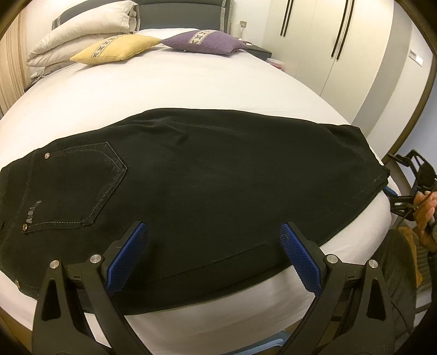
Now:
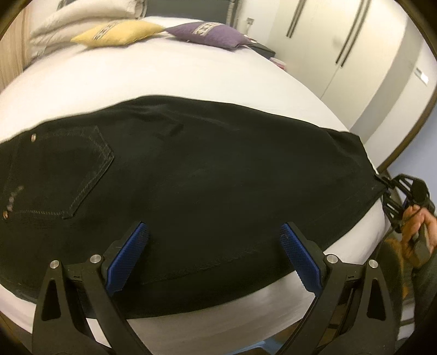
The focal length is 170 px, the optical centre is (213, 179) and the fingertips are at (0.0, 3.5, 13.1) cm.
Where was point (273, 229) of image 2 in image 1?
[276, 227]
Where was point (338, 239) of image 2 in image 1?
[341, 231]
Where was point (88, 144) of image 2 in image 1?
[101, 158]
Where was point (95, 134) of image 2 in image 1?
[106, 148]
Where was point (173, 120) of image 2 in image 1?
[179, 131]
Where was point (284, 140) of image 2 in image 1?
[283, 140]
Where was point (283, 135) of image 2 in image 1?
[282, 136]
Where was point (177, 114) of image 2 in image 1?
[182, 124]
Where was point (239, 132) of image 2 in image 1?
[240, 136]
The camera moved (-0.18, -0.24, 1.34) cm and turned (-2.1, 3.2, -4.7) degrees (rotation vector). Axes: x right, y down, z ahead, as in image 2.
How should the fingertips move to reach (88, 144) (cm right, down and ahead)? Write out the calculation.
Match in image 1: (101, 158)
Lens distortion: too large to triangulate
Depth ≈ 14.6 cm
Right of the camera ≈ -13.7 cm
Down from the camera ≈ -3.9 cm
Offset = (right, down, depth) − fingertips = (-13.7, -3.9, 14.6) − (0.0, 3.5, 13.1) = (-13.7, -7.4, 1.5) cm
Between the fingers? no
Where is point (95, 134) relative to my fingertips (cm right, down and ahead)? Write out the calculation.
Match in image 1: (106, 148)
Lens distortion: too large to triangulate
Depth ≈ 15.6 cm
Right of the camera ≈ -13.6 cm
Down from the camera ≈ -5.2 cm
Offset = (right, down, depth) − fingertips = (-13.6, -5.2, 15.6) − (0.0, 3.5, 13.1) = (-13.6, -8.7, 2.5) cm
Between the fingers? no
